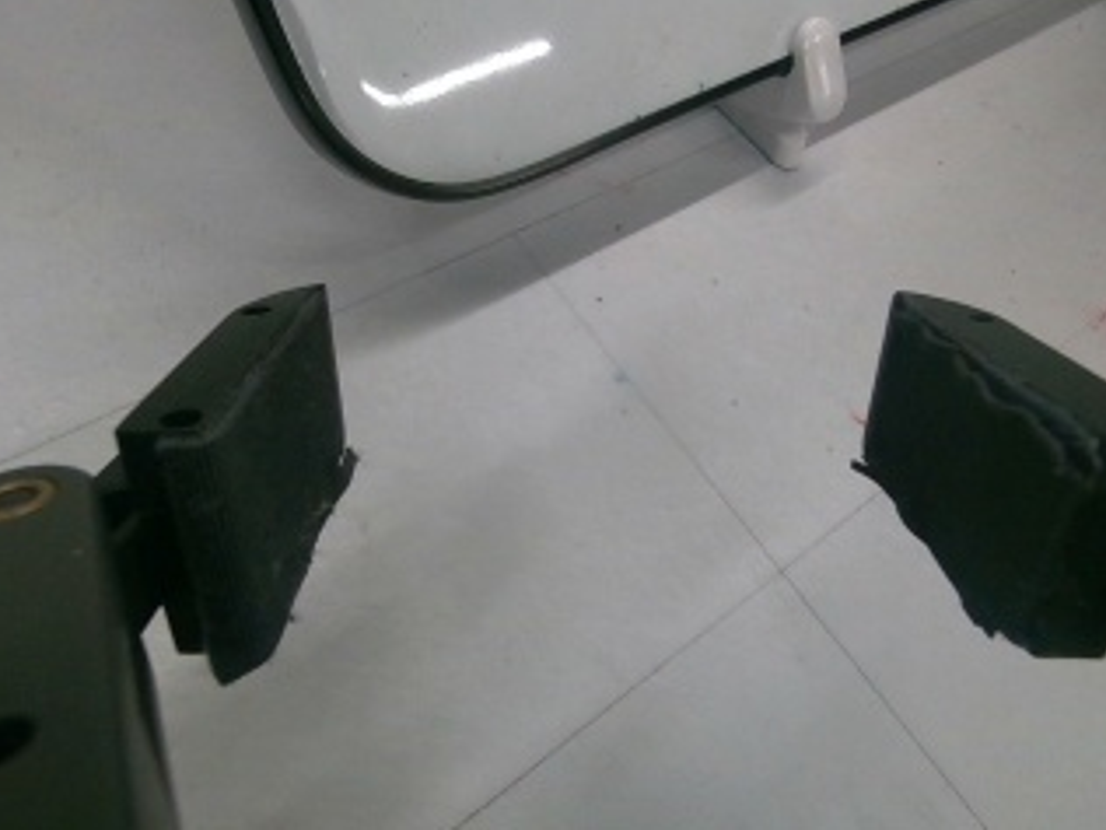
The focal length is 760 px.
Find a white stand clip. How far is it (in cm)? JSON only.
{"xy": [792, 103], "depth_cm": 17.9}
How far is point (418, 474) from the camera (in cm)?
14.3
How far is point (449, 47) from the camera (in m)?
0.130
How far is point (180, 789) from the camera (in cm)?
11.4
